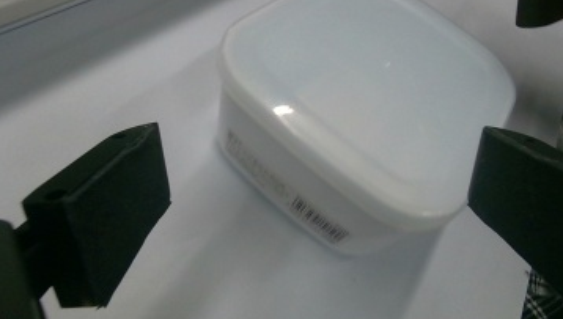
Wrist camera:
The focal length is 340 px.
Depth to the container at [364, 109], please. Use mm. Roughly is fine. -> 130
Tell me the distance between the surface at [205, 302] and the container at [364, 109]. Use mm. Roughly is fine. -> 101
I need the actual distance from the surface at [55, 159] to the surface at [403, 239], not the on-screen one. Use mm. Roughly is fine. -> 173
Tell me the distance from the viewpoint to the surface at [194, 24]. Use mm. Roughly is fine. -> 223
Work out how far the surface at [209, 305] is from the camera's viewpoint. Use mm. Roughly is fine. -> 142
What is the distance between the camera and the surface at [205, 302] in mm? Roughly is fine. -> 142
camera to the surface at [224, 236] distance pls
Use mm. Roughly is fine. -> 157
